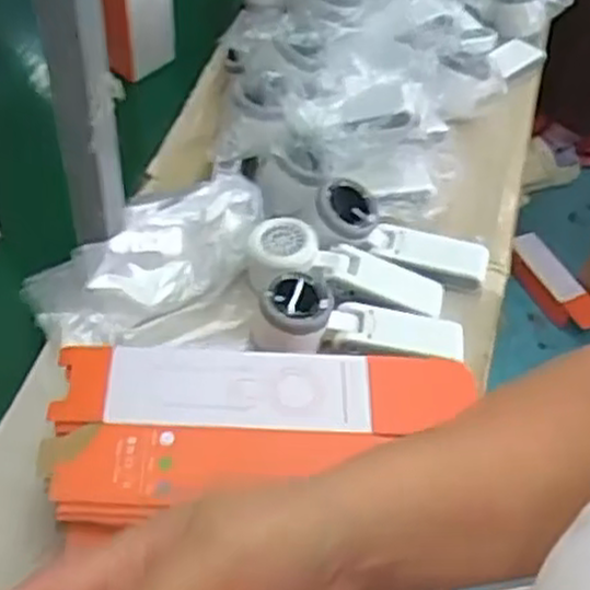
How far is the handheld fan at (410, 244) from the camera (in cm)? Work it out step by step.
Edge pixels: (317, 194), (484, 279)
Physical span ≈ 16.3 cm
Span in pixels = √((484 - 317)² + (279 - 194)²) = 187 px
Focal length ≈ 850 px
Depth = focal length · physical span / span in pixels = 850 · 16.3 / 187 = 74.1 cm
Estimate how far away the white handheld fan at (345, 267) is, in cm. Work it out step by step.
Edge pixels: (248, 260), (443, 287)
Physical span ≈ 16.4 cm
Span in pixels = √((443 - 248)² + (287 - 260)²) = 197 px
Depth = focal length · physical span / span in pixels = 850 · 16.4 / 197 = 70.8 cm
